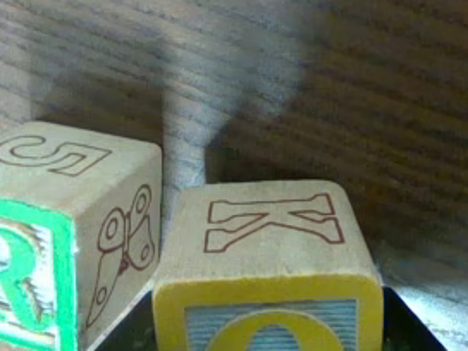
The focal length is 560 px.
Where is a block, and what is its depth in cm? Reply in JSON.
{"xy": [36, 207], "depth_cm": 8.2}
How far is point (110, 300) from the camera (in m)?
0.096
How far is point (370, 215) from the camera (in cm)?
10.0
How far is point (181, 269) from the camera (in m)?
0.073
